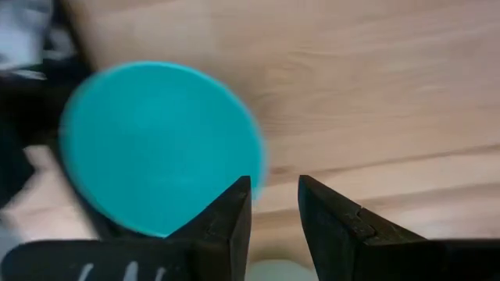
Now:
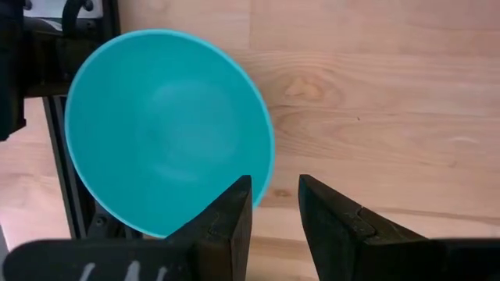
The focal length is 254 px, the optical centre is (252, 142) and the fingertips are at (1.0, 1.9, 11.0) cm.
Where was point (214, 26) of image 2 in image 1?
[179, 39]
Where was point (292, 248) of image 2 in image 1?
[294, 217]
